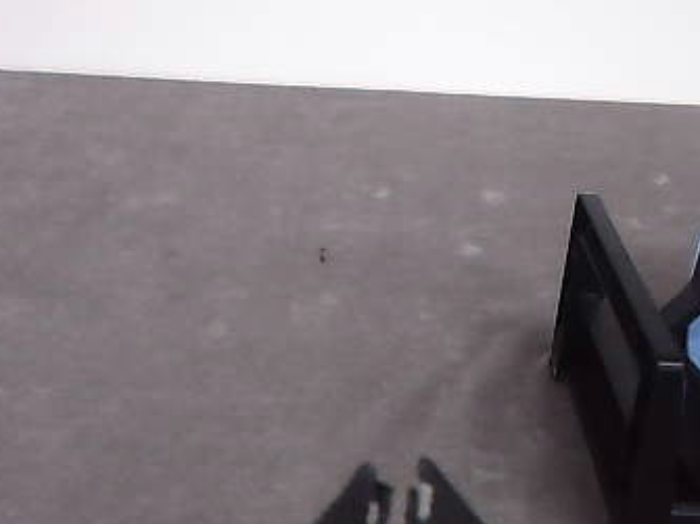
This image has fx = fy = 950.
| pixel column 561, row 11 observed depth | 698 millimeters |
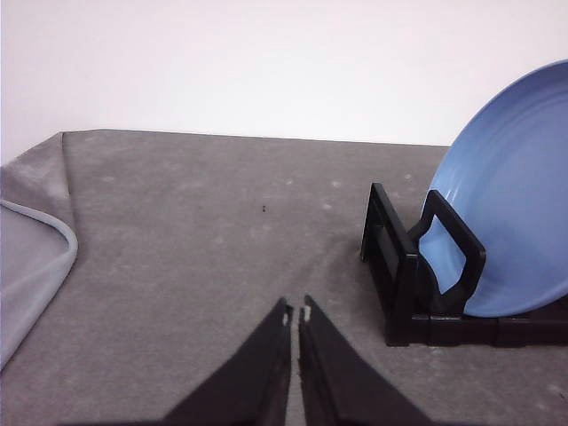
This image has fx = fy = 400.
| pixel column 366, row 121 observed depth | 718 millimeters |
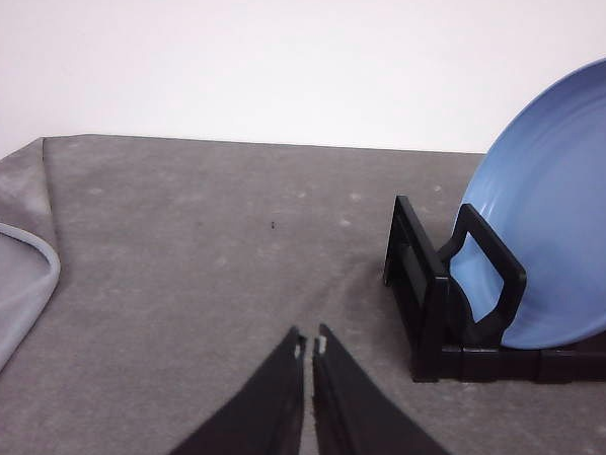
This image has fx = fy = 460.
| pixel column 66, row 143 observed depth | 714 millimeters |
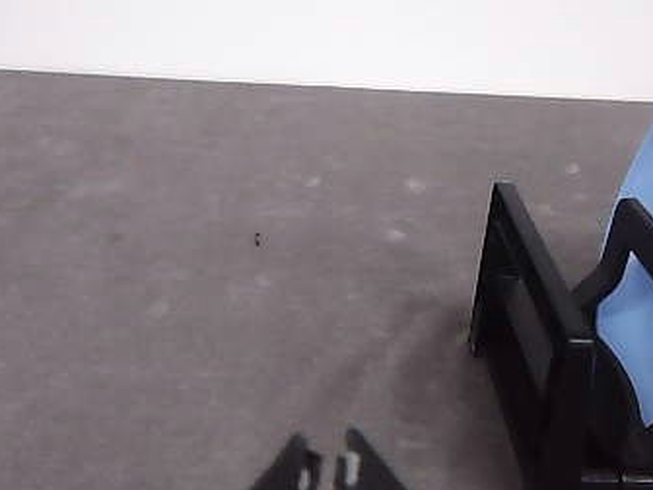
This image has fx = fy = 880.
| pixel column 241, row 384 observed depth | 374 millimeters |
